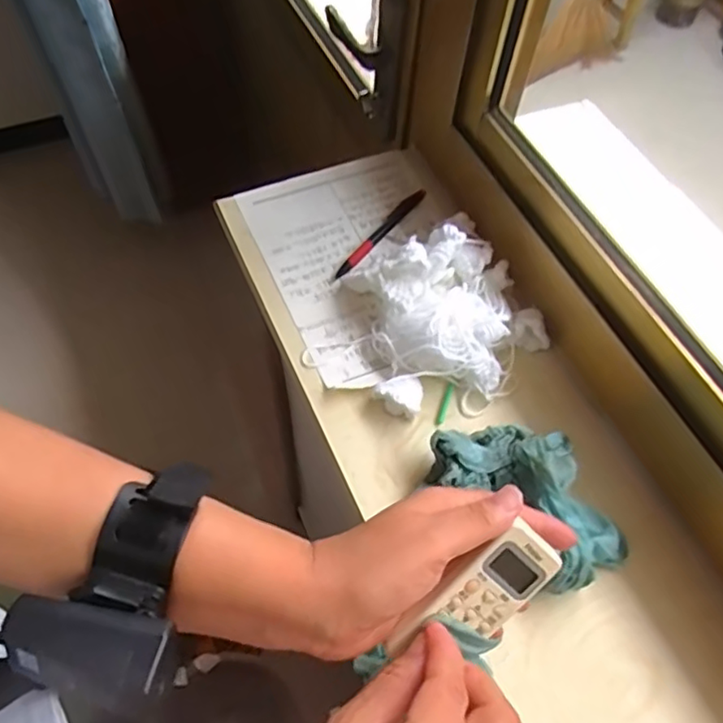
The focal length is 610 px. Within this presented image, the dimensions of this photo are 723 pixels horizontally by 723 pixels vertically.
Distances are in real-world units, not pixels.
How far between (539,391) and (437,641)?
11.72 inches

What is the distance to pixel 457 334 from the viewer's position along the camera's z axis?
49.4 centimetres

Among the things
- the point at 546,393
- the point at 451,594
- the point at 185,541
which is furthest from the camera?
the point at 546,393

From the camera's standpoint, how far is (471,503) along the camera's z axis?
0.310m

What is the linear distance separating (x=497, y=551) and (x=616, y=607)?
0.648 ft

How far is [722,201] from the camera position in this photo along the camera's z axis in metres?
2.197

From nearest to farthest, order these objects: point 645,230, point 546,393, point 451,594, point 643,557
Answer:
point 451,594, point 643,557, point 546,393, point 645,230

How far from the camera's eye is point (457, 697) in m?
0.260

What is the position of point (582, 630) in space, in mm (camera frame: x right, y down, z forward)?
(155, 189, 430)

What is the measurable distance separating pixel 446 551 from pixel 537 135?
575mm

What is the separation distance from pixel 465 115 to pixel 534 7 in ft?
0.335

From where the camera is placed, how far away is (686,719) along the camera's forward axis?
1.329 feet

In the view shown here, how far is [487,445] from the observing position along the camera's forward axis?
47.4 cm

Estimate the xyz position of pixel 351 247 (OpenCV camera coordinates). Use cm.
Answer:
(-1.0, -11.1, 59.7)

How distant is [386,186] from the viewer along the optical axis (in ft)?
2.097

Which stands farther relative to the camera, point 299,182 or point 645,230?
point 645,230

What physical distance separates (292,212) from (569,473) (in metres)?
0.360

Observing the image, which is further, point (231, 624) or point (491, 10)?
point (491, 10)

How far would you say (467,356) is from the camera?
48.6 cm

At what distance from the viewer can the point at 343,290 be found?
56.9cm

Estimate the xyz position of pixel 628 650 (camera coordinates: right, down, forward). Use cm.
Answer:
(18.6, 20.1, 42.6)

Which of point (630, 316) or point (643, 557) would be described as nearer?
point (643, 557)

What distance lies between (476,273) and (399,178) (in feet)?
0.563
